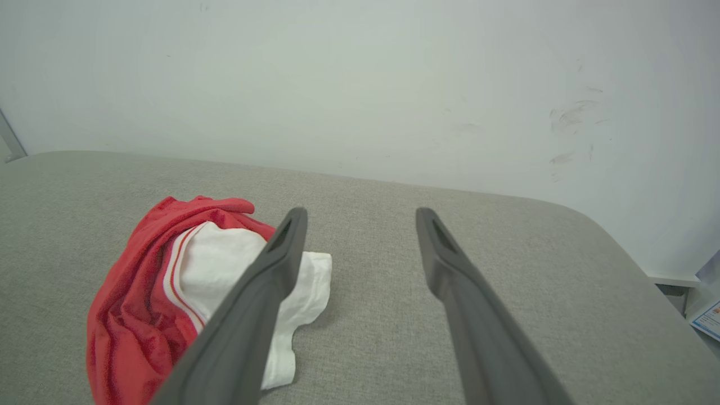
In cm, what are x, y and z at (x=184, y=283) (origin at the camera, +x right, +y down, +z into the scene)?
(-11.8, 5.7, 18.3)

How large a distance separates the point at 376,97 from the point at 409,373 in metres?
0.485

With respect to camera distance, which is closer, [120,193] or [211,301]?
[211,301]

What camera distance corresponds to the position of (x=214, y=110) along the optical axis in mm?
615

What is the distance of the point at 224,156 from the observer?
2.207ft

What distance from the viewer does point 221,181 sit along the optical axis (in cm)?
43.3

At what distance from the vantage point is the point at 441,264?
80 millimetres

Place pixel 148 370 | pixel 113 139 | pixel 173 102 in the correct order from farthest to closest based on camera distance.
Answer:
pixel 113 139
pixel 173 102
pixel 148 370

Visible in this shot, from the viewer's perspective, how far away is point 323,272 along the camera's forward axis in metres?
0.227

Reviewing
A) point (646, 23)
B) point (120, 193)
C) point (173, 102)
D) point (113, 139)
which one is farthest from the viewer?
point (113, 139)

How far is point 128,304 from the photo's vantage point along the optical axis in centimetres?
17.4

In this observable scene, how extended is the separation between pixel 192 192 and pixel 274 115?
27.6 centimetres

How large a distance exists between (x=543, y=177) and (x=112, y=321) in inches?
28.10

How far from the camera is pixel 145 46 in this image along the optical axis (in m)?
0.560

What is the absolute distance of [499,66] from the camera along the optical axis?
49.8 cm

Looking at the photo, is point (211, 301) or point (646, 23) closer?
point (211, 301)

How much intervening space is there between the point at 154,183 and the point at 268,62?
1.024 ft

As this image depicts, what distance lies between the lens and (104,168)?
461 mm

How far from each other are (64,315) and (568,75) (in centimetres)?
77.0

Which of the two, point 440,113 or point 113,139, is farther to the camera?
point 113,139

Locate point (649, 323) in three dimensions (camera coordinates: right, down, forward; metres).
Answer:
(0.303, 0.129, 0.267)

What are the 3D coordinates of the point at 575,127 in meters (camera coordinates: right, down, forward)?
(0.431, -0.142, 0.531)

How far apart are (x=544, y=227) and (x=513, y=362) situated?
1.342 ft
